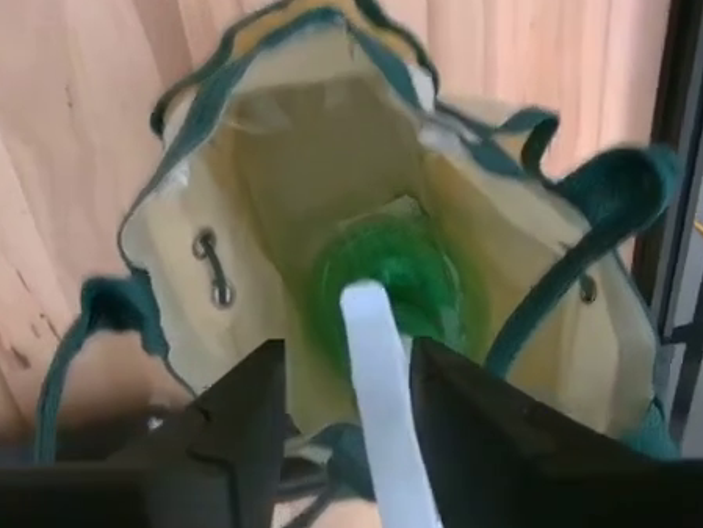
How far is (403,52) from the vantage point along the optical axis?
13.5 centimetres

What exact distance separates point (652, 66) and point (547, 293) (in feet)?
0.734

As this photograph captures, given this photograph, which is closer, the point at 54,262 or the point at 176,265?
the point at 176,265

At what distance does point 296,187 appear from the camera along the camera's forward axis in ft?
0.868

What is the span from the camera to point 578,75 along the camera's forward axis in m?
0.284

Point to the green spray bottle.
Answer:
(395, 292)

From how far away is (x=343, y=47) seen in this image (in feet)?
0.397

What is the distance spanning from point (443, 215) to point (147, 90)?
154 millimetres

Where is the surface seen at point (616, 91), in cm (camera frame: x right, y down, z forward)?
(14.4, -9.4, 29.3)

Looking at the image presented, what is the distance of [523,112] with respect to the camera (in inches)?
6.69

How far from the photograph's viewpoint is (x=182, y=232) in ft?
0.455

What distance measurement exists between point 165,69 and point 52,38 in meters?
0.049

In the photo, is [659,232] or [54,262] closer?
[54,262]

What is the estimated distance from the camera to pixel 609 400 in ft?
0.615

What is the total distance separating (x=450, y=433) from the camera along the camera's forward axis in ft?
0.278

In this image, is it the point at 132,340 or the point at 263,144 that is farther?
the point at 132,340

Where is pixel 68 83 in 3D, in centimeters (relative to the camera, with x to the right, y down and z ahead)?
(-12.9, -8.2, 21.9)

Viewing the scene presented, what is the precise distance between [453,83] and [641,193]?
0.167 meters
